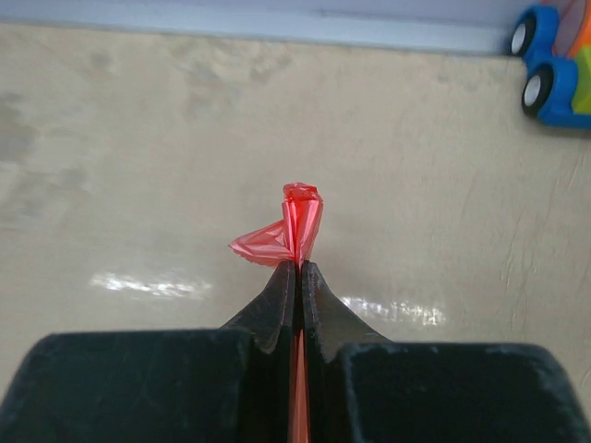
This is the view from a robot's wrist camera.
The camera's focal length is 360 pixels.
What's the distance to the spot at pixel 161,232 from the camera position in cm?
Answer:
21.3cm
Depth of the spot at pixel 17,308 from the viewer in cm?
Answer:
20.4cm
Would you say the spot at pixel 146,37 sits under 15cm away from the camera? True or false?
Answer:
False
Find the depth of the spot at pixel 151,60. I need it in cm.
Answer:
23.5cm
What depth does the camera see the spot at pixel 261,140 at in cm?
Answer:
22.4cm
